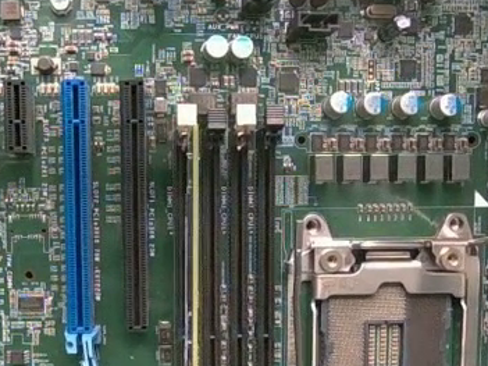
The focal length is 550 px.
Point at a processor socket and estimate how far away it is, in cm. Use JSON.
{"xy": [395, 302], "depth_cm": 21.0}
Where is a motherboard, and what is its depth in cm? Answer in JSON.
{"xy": [148, 181], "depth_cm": 20.5}
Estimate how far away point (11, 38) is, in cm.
19.9
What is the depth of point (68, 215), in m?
0.198
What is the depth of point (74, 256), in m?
0.198
